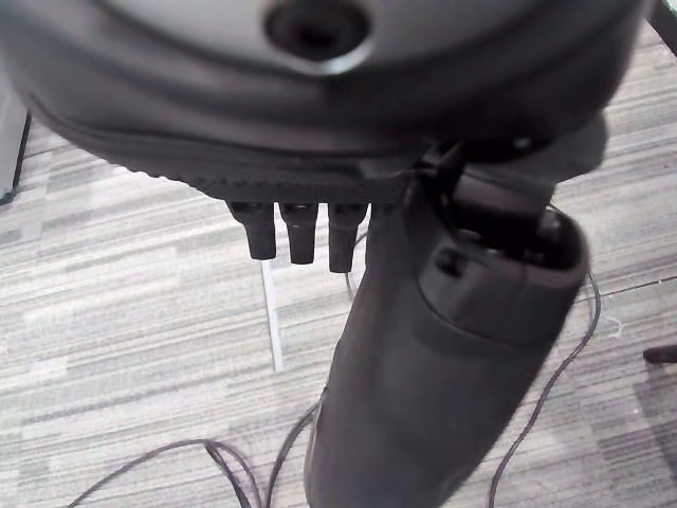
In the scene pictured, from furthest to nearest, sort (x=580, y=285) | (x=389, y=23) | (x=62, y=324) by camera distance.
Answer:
1. (x=62, y=324)
2. (x=580, y=285)
3. (x=389, y=23)

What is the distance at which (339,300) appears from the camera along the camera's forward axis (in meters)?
0.631

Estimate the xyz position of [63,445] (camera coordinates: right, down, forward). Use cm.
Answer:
(-50.6, 33.2, 57.9)

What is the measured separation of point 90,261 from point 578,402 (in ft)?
3.292

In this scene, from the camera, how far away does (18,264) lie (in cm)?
72.5

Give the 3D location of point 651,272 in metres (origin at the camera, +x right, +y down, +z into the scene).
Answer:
(0.599, 0.016, 0.609)

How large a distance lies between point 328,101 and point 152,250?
0.772 m

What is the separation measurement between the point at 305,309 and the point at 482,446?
550 mm

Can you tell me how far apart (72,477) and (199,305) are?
1.194ft

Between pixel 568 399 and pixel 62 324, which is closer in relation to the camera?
pixel 568 399

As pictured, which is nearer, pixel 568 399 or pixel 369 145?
pixel 369 145

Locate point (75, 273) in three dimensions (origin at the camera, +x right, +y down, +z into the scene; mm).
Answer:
(-579, 21, 701)

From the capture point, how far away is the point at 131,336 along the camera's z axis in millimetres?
639

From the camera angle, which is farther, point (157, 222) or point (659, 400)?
point (157, 222)

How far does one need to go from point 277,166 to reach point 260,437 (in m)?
0.604

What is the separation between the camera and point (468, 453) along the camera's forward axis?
9.1 cm

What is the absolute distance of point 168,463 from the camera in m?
0.554

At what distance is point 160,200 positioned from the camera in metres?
0.745

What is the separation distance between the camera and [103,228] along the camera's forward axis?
28.92 inches

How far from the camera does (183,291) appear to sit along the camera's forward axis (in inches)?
26.04

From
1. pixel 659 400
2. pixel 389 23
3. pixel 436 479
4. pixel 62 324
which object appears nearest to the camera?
pixel 389 23

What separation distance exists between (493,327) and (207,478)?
64.5 centimetres

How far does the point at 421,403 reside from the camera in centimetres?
8.0
